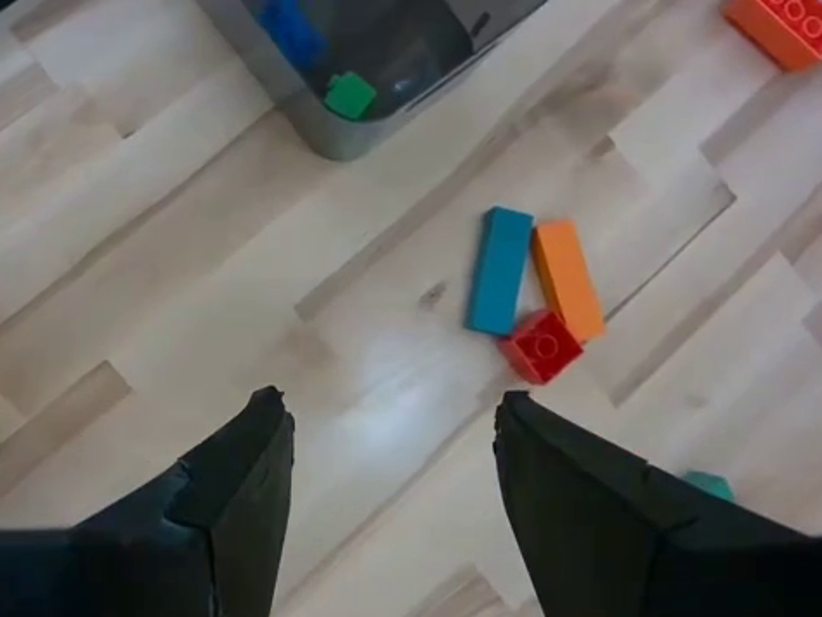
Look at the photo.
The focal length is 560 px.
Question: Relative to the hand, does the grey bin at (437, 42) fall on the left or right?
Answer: Aligning the TCP with the grey bin requires a shift to the right.

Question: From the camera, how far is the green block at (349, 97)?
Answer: Looking through the camera, the green block at (349, 97) is about 11.5 in away.

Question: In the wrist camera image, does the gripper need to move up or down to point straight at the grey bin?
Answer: Seen from the hand camera, aiming at the grey bin calls for a shift up.

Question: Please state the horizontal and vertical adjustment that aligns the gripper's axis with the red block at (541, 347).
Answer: Aligning the claw with the red block at (541, 347) in the gripper frame takes 4.0 in right and 2.8 in down.

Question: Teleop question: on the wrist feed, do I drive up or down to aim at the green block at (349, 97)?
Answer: In this camera frame, the fingers aim at the green block at (349, 97) once they move up.

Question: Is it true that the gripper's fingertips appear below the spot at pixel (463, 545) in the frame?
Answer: No.

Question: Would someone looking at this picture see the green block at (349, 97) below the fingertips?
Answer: No.

